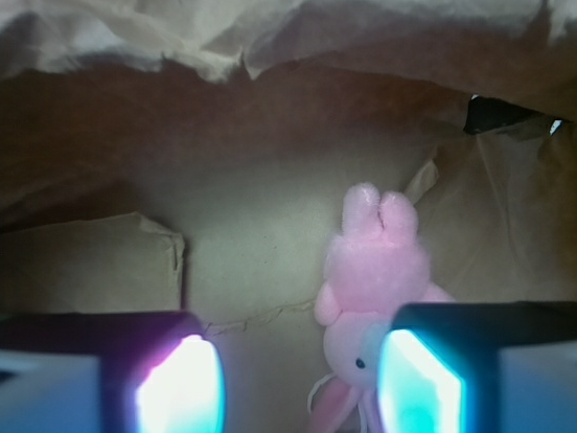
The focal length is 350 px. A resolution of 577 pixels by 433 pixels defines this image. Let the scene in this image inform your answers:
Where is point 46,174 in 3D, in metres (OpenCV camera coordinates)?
(-0.100, -0.018, 0.137)

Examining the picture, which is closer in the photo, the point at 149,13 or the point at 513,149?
the point at 149,13

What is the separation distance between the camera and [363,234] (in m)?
0.129

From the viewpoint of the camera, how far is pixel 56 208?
0.154 m

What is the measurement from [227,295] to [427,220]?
97 millimetres

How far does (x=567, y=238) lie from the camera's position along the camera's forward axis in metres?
0.140

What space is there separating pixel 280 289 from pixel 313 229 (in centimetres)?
3.1

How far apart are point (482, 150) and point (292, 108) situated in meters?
0.090

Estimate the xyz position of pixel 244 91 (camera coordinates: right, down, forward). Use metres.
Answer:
(-0.017, -0.049, 0.133)

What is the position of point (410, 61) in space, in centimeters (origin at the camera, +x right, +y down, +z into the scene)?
(3.5, -4.5, 9.8)

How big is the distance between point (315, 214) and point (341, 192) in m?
0.016

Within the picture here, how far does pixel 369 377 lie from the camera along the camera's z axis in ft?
0.412

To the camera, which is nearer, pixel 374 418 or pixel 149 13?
pixel 149 13

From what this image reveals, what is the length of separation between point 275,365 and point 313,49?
5.01 inches

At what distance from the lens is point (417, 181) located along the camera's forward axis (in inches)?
5.86

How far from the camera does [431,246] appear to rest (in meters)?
0.156

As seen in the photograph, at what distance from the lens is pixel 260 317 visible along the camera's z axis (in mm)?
152

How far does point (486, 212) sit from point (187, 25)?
0.148 m

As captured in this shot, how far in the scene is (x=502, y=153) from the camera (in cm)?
15.0

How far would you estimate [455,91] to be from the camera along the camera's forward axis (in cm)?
14.7

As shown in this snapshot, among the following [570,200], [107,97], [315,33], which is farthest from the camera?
[570,200]

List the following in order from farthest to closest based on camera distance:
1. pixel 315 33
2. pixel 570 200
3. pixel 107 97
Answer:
pixel 570 200, pixel 107 97, pixel 315 33

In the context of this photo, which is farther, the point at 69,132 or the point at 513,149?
the point at 513,149
